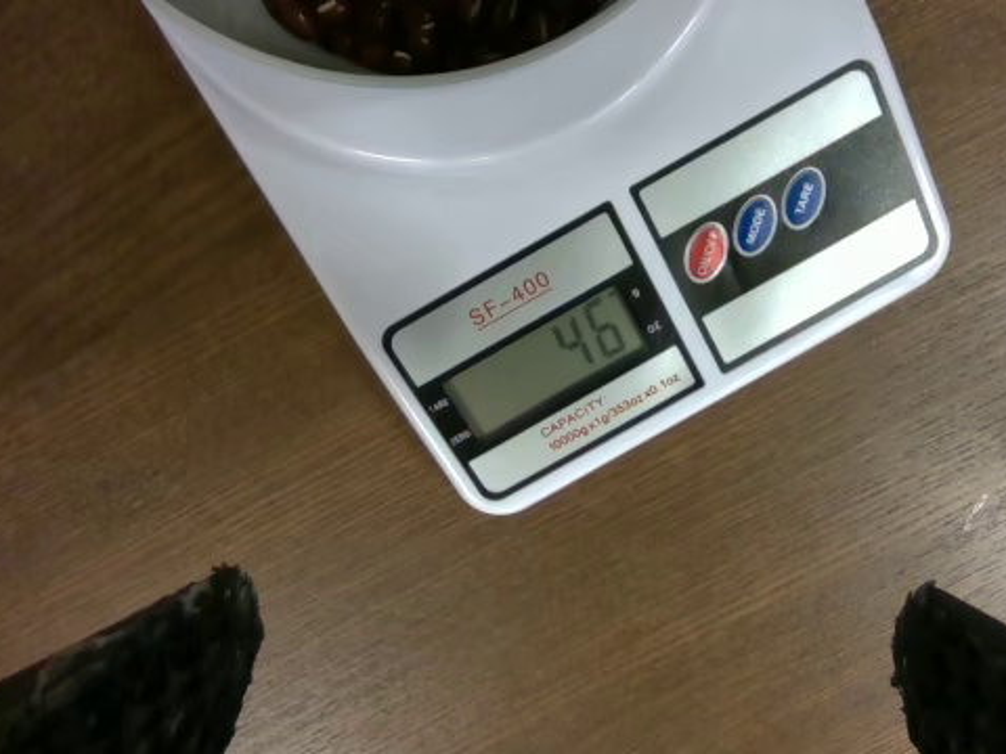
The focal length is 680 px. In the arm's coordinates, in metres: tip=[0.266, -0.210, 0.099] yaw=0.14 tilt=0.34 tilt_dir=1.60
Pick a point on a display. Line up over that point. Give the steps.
Display: pixel (571, 357)
Going straight down, the gripper lands at: (573, 461)
Offset right in the picture ≈ -0.001 m
Offset up in the picture ≈ 0.029 m
Picture right, in the arm's axes = (cos(yaw), sin(yaw)) = (cos(0.14), sin(0.14)) = (0.990, 0.140)
Picture up, in the arm's axes = (-sin(yaw), cos(yaw)) = (-0.140, 0.990)
Move = offset right × picture right + offset up × picture up = -0.001 × (0.990, 0.140) + 0.029 × (-0.140, 0.990) = (-0.005, 0.029) m
Goal = tip + move = (0.266, -0.210) + (-0.005, 0.029) = (0.261, -0.181) m
Length of the move = √((-0.005)² + 0.029²) = 0.029 m
Already lined up (within 0.02 m)? 0.029 ≥ 0.02, so no
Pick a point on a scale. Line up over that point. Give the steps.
Scale: pixel (548, 296)
Going straight down, the gripper lands at: (573, 461)
Offset right in the picture ≈ -0.007 m
Offset up in the picture ≈ 0.044 m
Picture right, in the arm's axes = (cos(yaw), sin(yaw)) = (cos(0.14), sin(0.14)) = (0.990, 0.140)
Picture up, in the arm's axes = (-sin(yaw), cos(yaw)) = (-0.140, 0.990)
Move = offset right × picture right + offset up × picture up = -0.007 × (0.990, 0.140) + 0.044 × (-0.140, 0.990) = (-0.013, 0.043) m
Goal = tip + move = (0.266, -0.210) + (-0.013, 0.043) = (0.253, -0.167) m
Length of the move = √((-0.013)² + 0.043²) = 0.045 m
Already lined up (within 0.02 m)? 0.045 ≥ 0.02, so no
